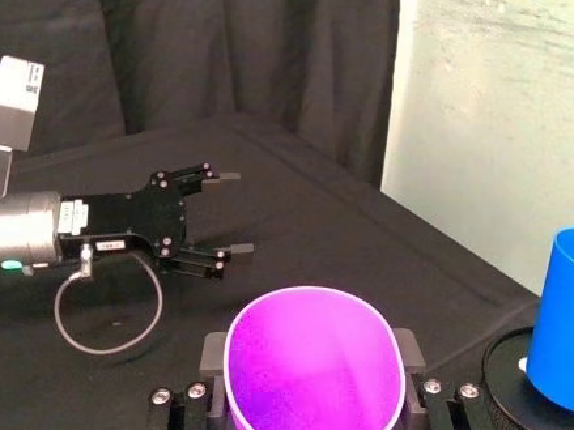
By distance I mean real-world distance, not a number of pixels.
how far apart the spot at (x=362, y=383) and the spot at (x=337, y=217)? approximately 0.460 m
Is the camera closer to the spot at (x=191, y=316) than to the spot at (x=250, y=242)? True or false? true
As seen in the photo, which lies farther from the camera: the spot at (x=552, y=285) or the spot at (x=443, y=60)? the spot at (x=443, y=60)
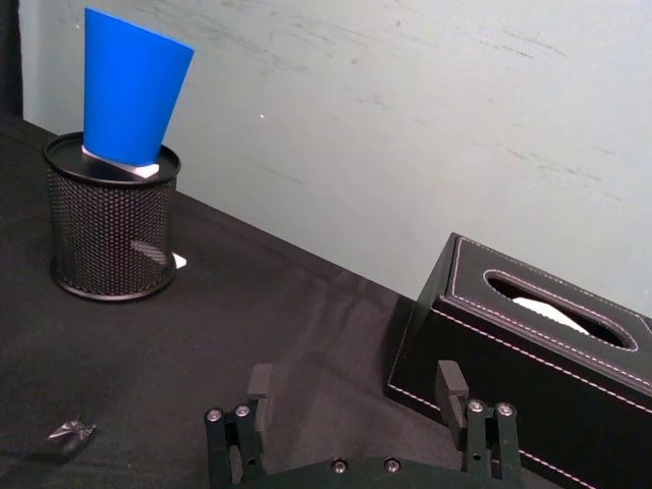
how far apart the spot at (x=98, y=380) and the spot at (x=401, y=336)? approximately 0.240 m
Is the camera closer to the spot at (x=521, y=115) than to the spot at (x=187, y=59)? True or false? false
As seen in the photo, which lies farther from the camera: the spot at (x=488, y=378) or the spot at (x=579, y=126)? the spot at (x=579, y=126)
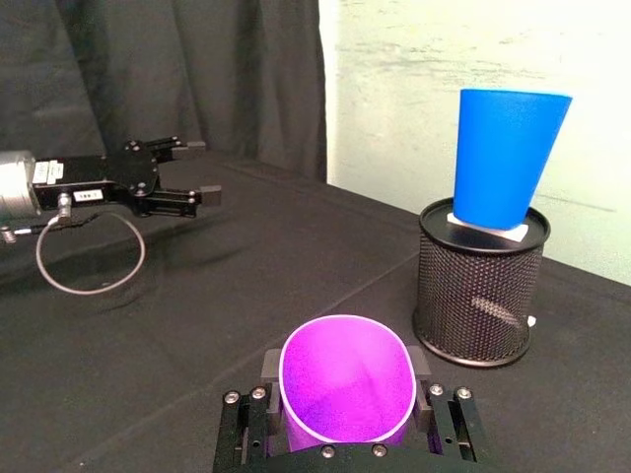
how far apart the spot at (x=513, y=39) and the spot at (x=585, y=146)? approximately 0.203 m
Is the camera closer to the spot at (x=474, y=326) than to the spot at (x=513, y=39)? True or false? true
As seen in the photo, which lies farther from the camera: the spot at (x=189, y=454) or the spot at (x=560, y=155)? the spot at (x=560, y=155)
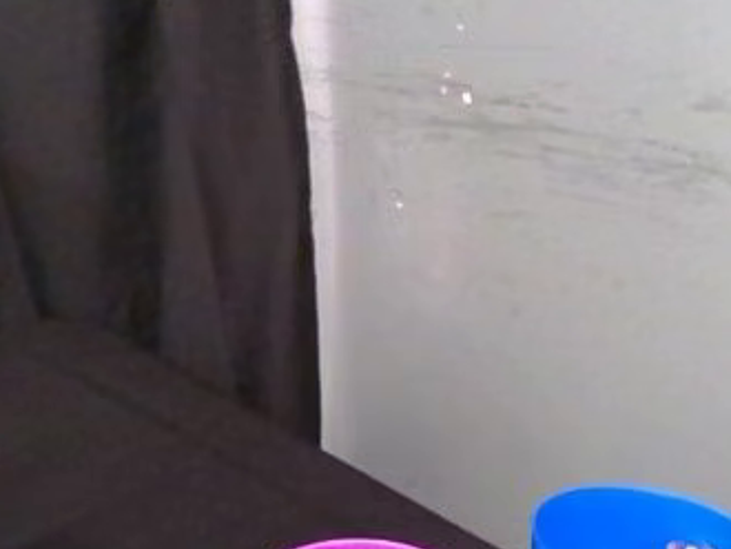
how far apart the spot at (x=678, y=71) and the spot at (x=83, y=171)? approximately 0.518 m
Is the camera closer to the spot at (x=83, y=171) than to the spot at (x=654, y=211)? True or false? false
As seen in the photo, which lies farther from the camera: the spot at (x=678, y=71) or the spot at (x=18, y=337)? the spot at (x=18, y=337)
